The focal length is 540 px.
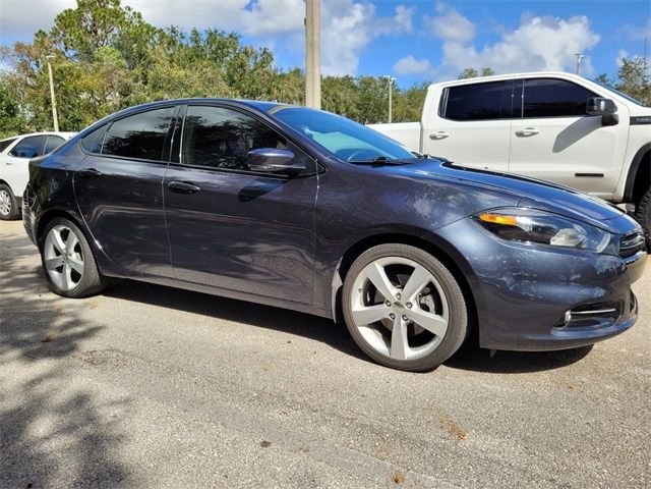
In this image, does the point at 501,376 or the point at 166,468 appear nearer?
the point at 166,468

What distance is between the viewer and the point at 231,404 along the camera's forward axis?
2.79 meters

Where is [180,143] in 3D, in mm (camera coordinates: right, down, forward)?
(-1040, -726, 3891)

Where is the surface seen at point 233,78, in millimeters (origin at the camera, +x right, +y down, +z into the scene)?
(-7491, -13452, 44125)

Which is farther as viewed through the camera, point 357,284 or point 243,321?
point 243,321

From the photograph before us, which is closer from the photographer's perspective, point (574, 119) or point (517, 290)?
point (517, 290)

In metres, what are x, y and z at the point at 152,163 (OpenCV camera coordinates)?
(-1.27, -0.59, 3.97)

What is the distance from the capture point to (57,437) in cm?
249

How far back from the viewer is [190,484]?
2.16m

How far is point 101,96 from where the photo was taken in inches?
1297

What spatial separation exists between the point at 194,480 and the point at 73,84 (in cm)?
3500

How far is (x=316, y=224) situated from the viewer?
3260mm

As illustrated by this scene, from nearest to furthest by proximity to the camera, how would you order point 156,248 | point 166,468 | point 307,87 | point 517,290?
point 166,468
point 517,290
point 156,248
point 307,87

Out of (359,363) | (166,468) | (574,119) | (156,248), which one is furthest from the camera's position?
(574,119)

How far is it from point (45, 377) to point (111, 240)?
52.4 inches

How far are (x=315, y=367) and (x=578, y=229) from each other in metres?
1.66

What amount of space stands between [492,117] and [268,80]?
1589 inches

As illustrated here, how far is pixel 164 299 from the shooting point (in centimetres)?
467

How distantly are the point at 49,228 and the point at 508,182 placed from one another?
3684 mm

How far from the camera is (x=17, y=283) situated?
5.16 meters

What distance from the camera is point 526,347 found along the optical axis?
2895mm

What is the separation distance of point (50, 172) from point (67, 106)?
31.5 m

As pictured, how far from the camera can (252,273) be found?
3.55m
